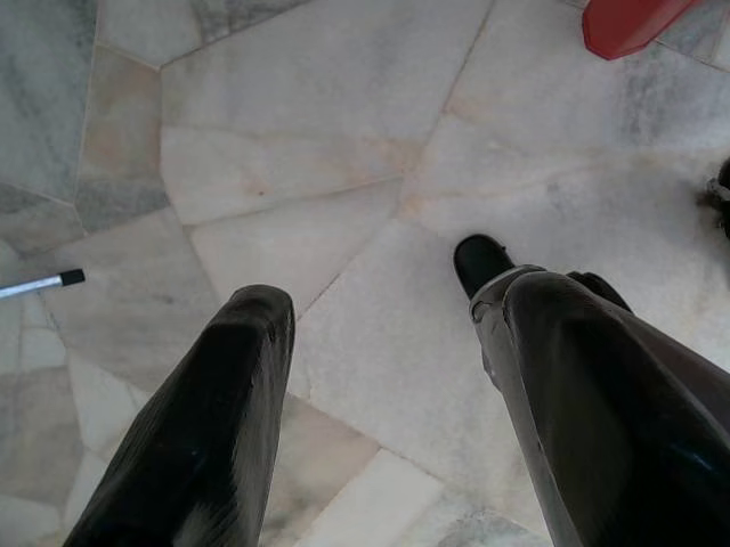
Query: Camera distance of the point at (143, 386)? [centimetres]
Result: 75.3 centimeters
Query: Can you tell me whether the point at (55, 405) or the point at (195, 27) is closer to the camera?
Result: the point at (195, 27)
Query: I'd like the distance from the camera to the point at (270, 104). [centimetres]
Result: 63.6 centimeters
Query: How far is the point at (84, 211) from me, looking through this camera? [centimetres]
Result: 71.5 centimeters
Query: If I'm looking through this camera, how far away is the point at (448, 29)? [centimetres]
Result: 58.8 centimeters
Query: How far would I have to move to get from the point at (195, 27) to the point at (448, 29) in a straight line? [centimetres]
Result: 34.4 centimeters
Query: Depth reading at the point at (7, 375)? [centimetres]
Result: 81.8 centimeters
